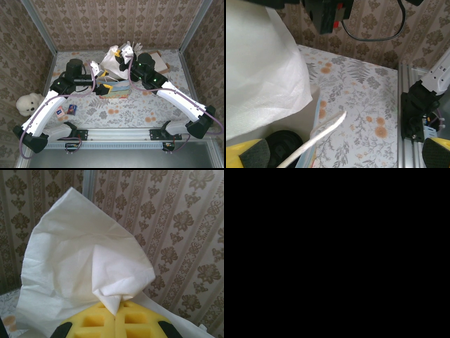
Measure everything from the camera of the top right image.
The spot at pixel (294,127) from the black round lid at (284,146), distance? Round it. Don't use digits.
Four centimetres
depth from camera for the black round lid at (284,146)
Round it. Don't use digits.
Thirty centimetres
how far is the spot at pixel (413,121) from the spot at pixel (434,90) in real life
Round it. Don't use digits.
Thirteen centimetres
